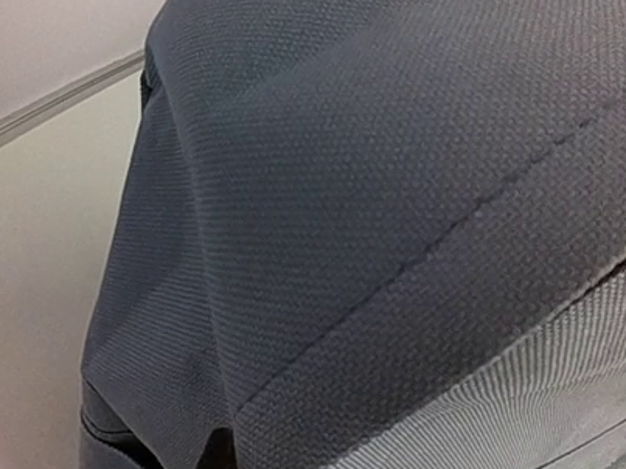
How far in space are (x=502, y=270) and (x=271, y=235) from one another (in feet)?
0.12

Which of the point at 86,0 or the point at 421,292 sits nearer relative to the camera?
the point at 421,292

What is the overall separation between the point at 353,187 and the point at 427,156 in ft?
0.04

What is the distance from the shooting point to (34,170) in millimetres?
435

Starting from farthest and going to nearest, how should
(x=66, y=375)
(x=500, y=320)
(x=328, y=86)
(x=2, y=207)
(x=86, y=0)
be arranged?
(x=86, y=0)
(x=2, y=207)
(x=66, y=375)
(x=328, y=86)
(x=500, y=320)

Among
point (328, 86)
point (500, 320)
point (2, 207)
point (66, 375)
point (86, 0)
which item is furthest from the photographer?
point (86, 0)

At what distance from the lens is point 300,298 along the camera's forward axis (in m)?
0.07

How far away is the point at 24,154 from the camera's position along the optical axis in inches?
17.34

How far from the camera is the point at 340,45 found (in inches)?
3.39

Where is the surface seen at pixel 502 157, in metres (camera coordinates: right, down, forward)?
(0.026, -0.010, 0.068)

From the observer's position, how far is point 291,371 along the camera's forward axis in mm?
72

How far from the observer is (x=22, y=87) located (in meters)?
0.47

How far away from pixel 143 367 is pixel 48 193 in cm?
37.2

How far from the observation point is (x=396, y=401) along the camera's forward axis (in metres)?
0.07

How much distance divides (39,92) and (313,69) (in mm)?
523

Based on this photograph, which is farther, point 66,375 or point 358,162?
point 66,375

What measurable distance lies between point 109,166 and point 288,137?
0.43 meters

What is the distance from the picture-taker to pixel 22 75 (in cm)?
46.2

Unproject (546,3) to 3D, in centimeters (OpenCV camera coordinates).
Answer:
(4.0, -3.7, 7.7)

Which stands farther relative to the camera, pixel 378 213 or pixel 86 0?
pixel 86 0

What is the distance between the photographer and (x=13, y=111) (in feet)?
1.57

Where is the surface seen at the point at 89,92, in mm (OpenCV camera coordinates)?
(-249, -156, 538)

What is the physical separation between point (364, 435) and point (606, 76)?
6.0 cm
